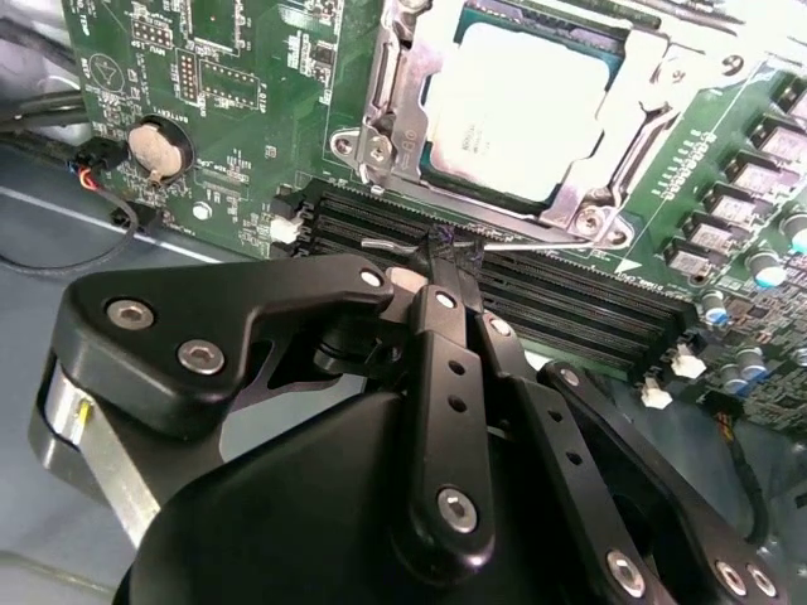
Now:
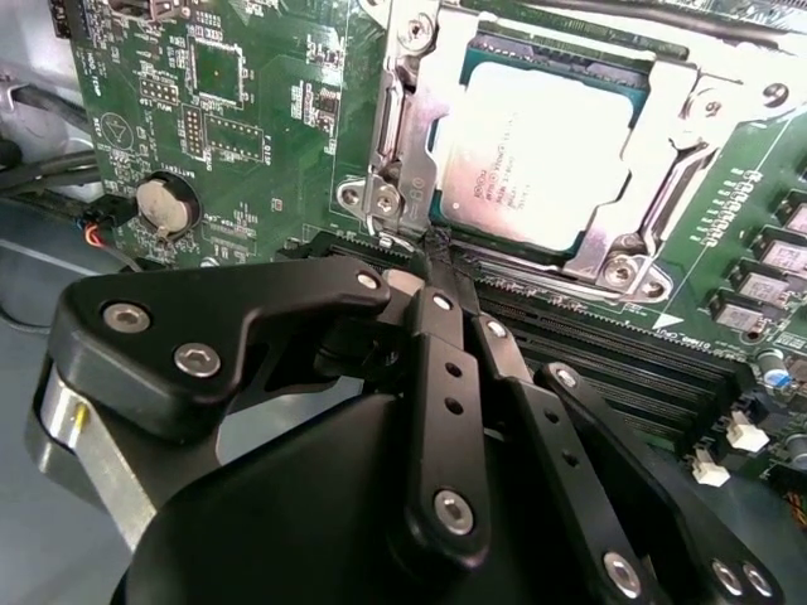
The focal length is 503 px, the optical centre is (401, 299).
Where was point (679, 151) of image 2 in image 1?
[647, 114]
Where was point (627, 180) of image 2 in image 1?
[600, 139]
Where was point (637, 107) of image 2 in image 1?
[613, 72]
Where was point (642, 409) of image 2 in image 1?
[600, 343]
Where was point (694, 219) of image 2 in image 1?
[656, 175]
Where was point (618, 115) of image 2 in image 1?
[595, 78]
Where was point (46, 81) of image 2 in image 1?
[22, 15]
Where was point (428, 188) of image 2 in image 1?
[419, 140]
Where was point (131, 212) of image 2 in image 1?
[121, 155]
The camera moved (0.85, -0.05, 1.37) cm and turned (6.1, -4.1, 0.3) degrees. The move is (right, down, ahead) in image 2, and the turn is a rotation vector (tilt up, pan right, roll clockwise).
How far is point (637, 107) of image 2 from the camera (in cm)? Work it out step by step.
Match in image 1: (613, 72)
Lens distortion: small
Without the rotation = (613, 72) rotated by (-6.1, 4.1, -0.3) degrees = (646, 126)
Shift in y = 126 - 107 = 19 px
Pixels from centre = 126 - 299 = -173 px
Depth = (focal length * move down - pixels from centre * move ahead) / shift = (503 * (-0.05) - (-173) * 1.37) / 19 = (-25.15 - (-237.01)) / 19 = 211.86 / 19 = 11.2 cm
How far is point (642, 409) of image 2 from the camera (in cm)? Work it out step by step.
Match in image 1: (600, 343)
Lens distortion: small
Without the rotation = (600, 343) rotated by (-6.1, 4.1, -0.3) degrees = (647, 399)
Shift in y = 399 - 409 = -10 px
Pixels from centre = 399 - 299 = 100 px
Depth = (focal length * move down - pixels from centre * move ahead) / shift = (503 * (-0.05) - 100 * 1.37) / (-10) = (-25.15 - 137) / (-10) = -162.15 / (-10) = 16.2 cm
